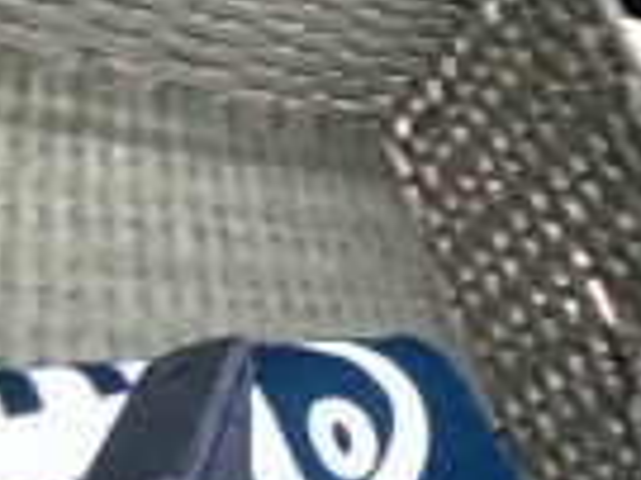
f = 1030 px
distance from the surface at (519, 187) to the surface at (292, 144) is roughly 8.9 centimeters
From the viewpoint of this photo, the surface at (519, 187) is 34.5 centimeters away.
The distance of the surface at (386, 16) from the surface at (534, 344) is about 12.5 centimeters.
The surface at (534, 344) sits 33.5 centimeters from the camera.
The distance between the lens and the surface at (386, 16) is 36.9 centimeters.
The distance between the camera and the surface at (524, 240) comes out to 34.0 centimeters.
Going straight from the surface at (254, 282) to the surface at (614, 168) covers 11.8 centimeters.
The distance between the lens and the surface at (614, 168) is 31.0 centimeters.
